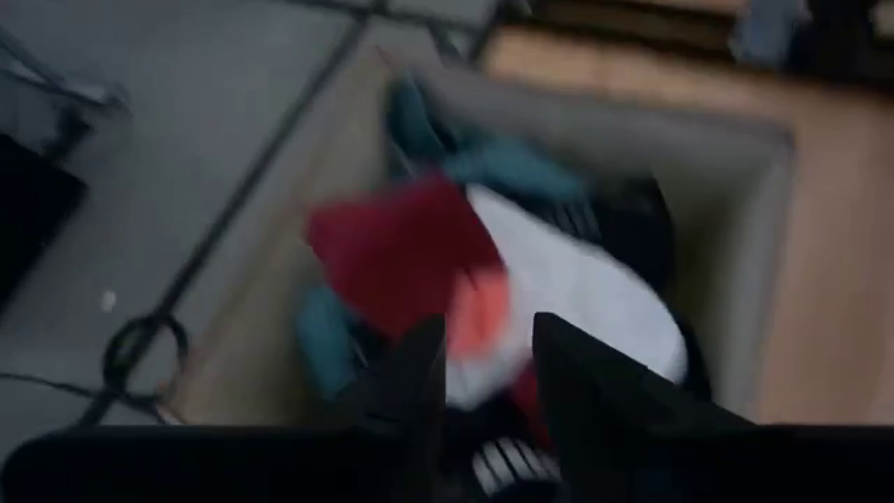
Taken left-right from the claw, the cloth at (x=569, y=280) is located 5.3 cm to the right.
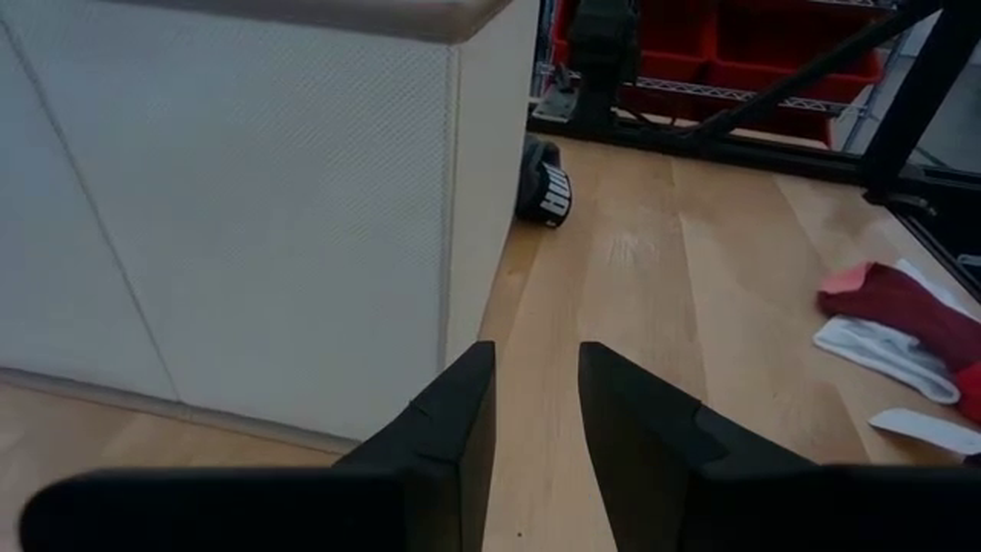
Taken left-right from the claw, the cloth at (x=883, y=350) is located 25.6 cm to the right.
